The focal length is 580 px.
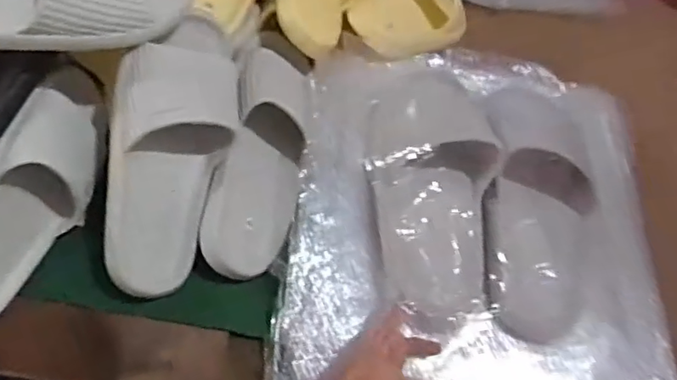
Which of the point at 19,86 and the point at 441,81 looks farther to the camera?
the point at 441,81

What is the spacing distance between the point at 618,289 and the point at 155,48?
46.1 centimetres

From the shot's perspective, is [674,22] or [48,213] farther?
[674,22]

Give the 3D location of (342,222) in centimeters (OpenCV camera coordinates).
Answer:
(0.3, 3.2, 56.3)

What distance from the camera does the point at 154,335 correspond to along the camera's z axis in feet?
1.712

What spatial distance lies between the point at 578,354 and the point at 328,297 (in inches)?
8.86

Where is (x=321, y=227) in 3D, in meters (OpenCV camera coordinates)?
(-0.017, 0.036, 0.549)

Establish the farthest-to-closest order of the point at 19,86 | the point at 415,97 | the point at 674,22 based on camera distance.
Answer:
the point at 674,22 → the point at 415,97 → the point at 19,86

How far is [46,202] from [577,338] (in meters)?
0.502

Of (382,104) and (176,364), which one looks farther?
(382,104)

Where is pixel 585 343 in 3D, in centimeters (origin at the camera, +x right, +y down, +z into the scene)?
(21.5, 13.6, 52.8)

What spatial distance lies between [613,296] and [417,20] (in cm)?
39.6

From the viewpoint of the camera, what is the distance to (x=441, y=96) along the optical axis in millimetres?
598

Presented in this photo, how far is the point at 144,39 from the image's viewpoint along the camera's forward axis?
1.654ft

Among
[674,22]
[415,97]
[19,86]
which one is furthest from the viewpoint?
[674,22]

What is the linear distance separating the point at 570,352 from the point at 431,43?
15.71 inches

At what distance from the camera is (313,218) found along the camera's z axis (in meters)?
0.550

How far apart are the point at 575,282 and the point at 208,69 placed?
0.379 meters

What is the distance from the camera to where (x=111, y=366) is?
0.505 m

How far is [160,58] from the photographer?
0.518 m

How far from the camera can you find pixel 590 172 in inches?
23.88

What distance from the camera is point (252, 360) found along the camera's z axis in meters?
0.533

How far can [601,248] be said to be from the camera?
52.0 cm
